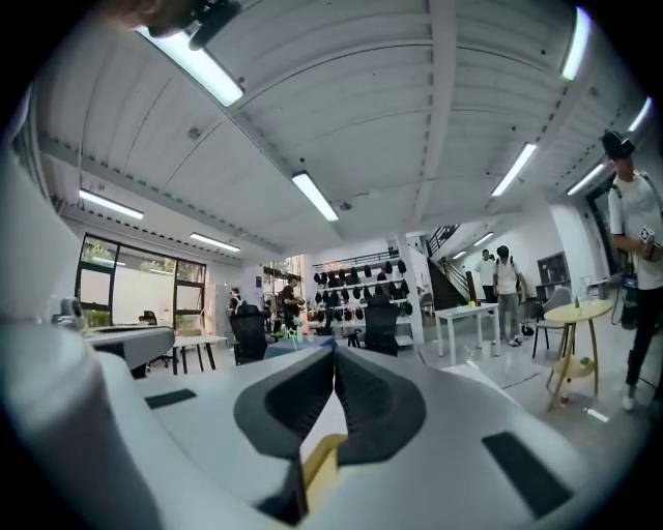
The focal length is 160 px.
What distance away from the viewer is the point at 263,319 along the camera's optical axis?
223.1 centimetres

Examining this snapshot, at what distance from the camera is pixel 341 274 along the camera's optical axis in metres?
3.48

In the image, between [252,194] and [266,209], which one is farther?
[266,209]

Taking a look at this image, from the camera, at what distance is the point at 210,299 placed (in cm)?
393.3

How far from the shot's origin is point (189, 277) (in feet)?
12.74

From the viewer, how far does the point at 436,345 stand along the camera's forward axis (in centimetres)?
269.9

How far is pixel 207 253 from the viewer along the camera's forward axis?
4.09 meters

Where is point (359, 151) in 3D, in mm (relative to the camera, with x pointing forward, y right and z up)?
(1771, 353, 1550)

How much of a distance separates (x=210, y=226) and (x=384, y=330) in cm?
362.3

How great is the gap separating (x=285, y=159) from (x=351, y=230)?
2.59 meters

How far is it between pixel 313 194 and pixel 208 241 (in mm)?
2518

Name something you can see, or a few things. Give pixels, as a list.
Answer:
- container (322, 469)

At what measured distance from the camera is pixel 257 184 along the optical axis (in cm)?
212.5

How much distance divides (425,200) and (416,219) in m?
0.89

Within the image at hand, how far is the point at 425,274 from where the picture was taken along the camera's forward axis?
190.41 inches

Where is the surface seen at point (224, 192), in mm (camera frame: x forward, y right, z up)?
(2099, -1772, 1253)

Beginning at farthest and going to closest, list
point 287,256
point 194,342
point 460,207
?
point 287,256
point 460,207
point 194,342
